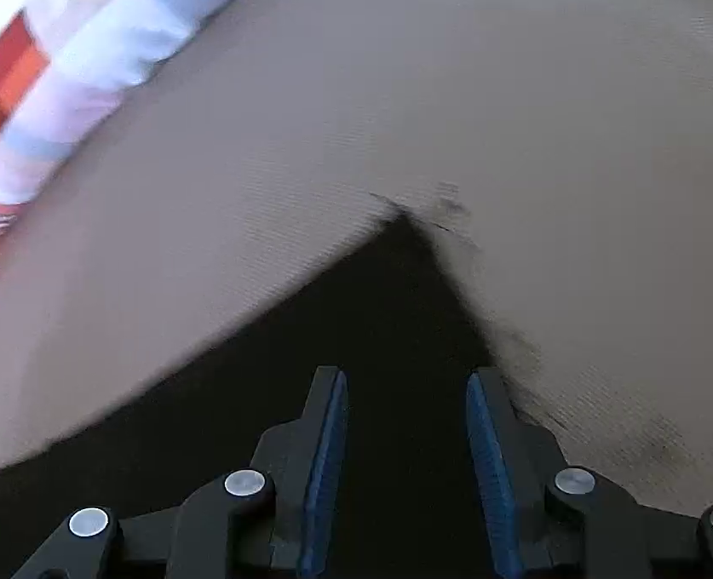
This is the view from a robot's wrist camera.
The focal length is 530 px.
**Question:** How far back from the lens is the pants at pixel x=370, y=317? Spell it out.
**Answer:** twenty-three centimetres

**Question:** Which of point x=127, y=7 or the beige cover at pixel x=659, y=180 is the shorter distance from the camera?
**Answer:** the beige cover at pixel x=659, y=180

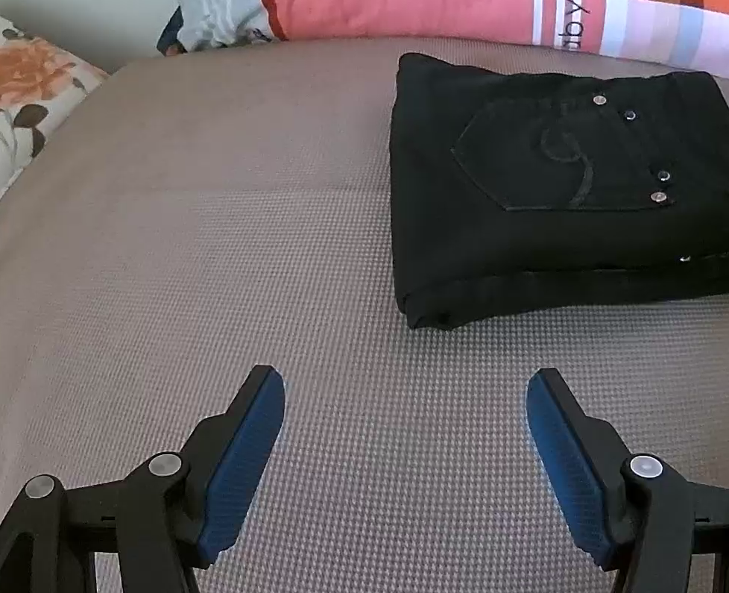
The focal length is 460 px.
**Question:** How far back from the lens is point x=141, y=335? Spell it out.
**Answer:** twenty-six centimetres

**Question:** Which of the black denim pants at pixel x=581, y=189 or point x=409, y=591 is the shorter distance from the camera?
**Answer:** point x=409, y=591

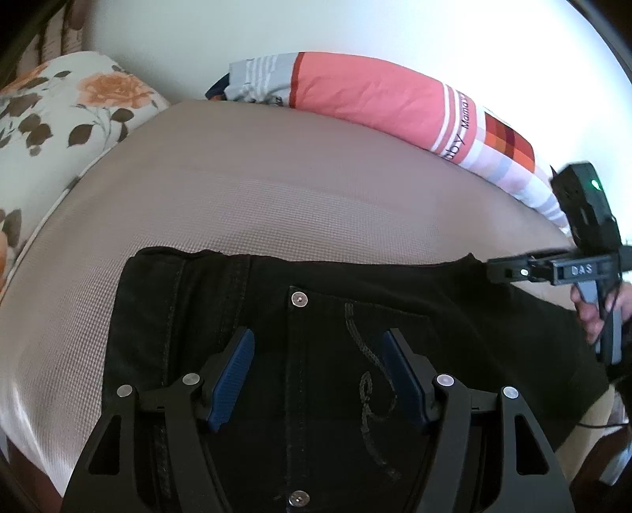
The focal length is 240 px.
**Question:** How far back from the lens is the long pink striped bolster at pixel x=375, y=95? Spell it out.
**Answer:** thirty-six centimetres

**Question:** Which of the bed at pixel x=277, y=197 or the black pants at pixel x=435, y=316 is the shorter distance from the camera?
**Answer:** the black pants

